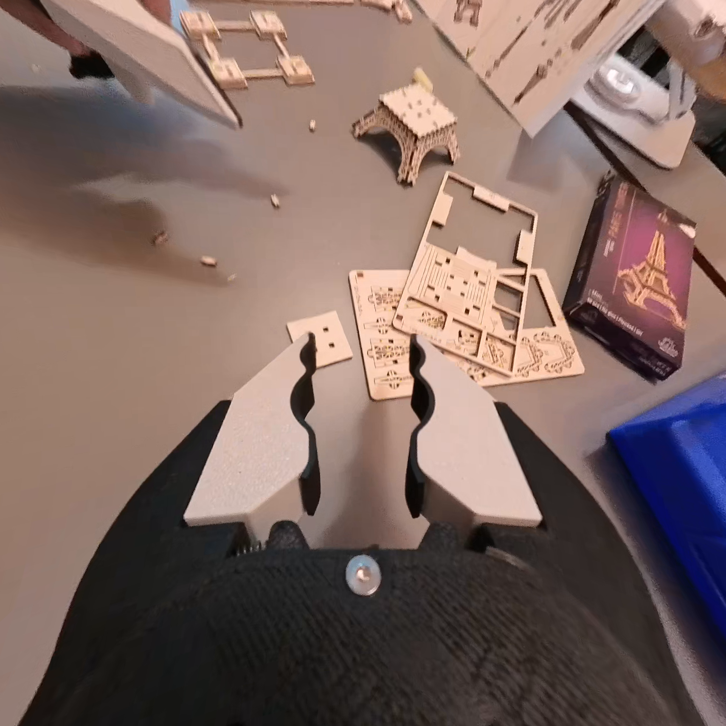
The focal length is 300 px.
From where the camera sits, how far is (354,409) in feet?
0.591

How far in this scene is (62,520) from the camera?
0.134 m

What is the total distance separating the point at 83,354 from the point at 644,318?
1.218ft

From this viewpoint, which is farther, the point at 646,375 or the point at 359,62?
the point at 359,62

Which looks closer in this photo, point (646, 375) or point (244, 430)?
point (244, 430)

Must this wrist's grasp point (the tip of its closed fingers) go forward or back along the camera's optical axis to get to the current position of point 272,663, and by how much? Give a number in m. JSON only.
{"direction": "back", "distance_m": 0.112}

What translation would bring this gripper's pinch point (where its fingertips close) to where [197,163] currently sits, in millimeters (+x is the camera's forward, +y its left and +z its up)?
(59, 115, 124)

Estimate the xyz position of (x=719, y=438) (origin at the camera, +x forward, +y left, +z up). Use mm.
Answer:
(233, -273, -57)

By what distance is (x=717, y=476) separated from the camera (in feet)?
0.514

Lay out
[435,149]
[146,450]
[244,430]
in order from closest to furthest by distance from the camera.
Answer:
[244,430] → [146,450] → [435,149]

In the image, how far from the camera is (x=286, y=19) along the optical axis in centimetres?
28.5

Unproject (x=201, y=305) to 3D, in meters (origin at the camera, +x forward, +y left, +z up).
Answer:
(0.180, 0.095, 0.034)

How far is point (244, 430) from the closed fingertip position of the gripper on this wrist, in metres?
0.085

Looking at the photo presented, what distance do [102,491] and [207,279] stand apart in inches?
4.80

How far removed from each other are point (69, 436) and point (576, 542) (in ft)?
0.655

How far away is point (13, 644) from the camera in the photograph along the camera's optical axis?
119 mm

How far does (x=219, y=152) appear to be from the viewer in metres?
0.219

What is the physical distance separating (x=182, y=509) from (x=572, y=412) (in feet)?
0.780

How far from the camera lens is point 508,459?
0.074 metres

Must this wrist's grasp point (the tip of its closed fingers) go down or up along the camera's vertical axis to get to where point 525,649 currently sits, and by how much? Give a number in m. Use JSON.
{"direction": "down", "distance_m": 0.054}

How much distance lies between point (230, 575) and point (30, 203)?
0.813 feet

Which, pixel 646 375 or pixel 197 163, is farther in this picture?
pixel 646 375

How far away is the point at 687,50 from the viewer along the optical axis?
24.2 centimetres

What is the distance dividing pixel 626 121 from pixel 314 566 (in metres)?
0.547

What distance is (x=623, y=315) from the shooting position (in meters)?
0.231

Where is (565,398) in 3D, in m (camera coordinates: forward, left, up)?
(0.216, -0.143, -0.025)

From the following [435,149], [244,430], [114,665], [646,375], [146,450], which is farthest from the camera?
[435,149]
